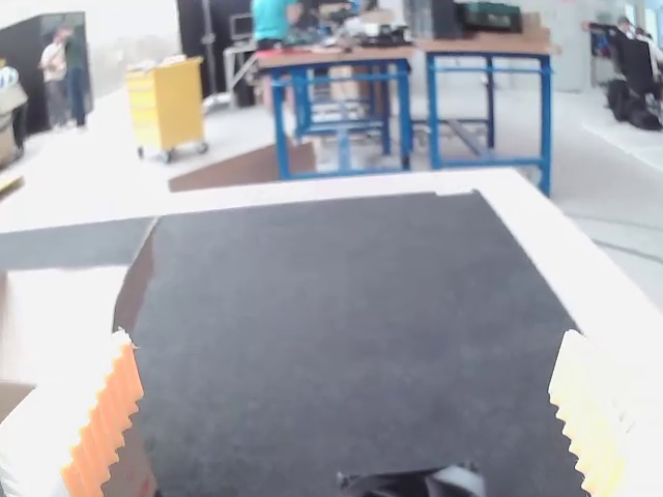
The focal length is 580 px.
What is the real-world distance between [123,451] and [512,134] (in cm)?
501.5

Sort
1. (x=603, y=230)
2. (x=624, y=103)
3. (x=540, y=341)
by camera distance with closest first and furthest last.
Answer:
(x=540, y=341) < (x=603, y=230) < (x=624, y=103)

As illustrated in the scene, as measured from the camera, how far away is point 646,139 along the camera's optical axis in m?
5.200

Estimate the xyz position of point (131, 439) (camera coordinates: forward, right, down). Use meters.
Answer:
(0.344, -0.140, 0.121)

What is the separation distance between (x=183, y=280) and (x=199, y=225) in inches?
8.93

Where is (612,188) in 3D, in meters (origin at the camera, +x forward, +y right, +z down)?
(3.685, 1.986, -0.524)

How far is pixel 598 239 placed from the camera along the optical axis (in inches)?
114.34

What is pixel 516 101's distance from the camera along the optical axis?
21.248ft

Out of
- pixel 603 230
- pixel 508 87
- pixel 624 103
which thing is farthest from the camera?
pixel 508 87

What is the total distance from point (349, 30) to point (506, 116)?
10.359 ft

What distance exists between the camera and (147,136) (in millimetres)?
4865

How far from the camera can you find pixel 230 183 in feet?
10.961

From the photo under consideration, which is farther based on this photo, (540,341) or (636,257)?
(636,257)

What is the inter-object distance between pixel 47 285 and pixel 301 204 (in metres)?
0.604

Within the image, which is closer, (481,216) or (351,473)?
(351,473)

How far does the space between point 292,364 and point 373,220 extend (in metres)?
0.408

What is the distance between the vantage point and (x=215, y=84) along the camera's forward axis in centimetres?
744.0

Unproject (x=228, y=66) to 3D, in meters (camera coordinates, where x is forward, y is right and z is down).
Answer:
(7.349, -1.532, -2.681)

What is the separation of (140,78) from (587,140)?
14.194 ft

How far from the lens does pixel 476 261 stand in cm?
71.4

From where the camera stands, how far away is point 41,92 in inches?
248.26

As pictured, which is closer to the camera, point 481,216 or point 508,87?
point 481,216

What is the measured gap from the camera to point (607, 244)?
111.37 inches
